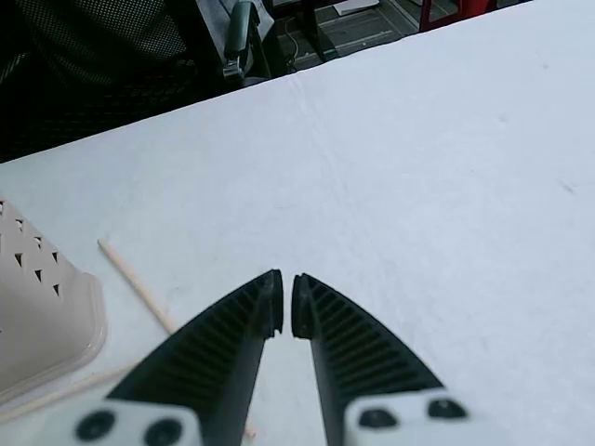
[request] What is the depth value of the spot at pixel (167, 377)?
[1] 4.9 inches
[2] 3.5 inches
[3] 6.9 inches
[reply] 2
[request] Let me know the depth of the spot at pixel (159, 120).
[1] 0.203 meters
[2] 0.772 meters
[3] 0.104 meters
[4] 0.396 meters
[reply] 4
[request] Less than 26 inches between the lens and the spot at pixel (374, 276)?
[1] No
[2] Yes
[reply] 2
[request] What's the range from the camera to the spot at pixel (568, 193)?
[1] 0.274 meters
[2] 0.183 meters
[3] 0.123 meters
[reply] 1
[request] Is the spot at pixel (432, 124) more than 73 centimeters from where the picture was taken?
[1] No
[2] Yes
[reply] 1
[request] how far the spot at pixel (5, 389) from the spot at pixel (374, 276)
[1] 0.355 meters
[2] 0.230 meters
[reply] 2
